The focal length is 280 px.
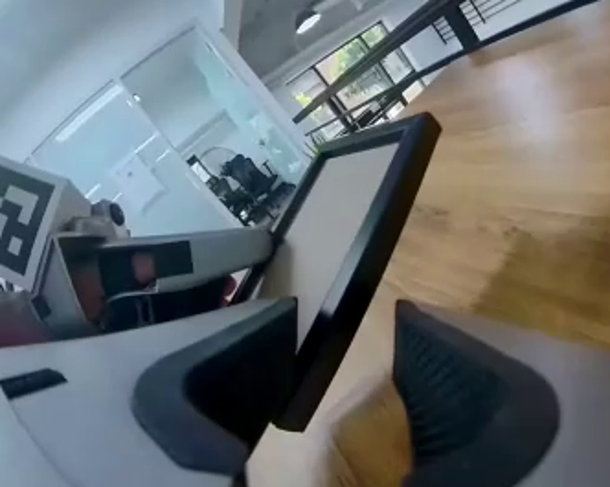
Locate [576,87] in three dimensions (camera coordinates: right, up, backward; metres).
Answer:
(0.330, 0.169, -0.205)

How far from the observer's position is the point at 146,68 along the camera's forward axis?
2150 mm

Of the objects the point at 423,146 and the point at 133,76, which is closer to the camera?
the point at 423,146

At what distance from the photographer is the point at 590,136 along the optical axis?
0.537 ft

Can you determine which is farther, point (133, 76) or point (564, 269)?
point (133, 76)

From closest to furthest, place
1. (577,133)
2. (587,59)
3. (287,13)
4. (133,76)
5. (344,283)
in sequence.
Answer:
(344,283), (577,133), (587,59), (133,76), (287,13)

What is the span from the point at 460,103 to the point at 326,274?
0.490m

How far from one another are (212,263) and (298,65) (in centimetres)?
523.6

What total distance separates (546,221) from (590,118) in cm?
14.2

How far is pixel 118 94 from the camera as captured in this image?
214.0 cm

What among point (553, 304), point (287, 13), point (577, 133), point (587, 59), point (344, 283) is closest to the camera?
point (344, 283)

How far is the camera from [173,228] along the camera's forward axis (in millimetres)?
2546

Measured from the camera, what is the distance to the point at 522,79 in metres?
0.311

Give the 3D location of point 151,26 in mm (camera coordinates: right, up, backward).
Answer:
(-1527, 1887, -1936)

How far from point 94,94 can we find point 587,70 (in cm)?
311.1

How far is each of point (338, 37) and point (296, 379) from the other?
5848mm

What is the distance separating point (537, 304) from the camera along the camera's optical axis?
0.145 m

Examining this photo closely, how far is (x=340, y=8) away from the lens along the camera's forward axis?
398.6 cm

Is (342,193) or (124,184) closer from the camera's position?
(342,193)

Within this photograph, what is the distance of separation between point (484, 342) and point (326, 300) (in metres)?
0.062

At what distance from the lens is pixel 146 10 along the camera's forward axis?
1.864 metres

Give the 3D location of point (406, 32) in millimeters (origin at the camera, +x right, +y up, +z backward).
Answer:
(395, 823, -835)

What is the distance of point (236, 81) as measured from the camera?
2408 mm
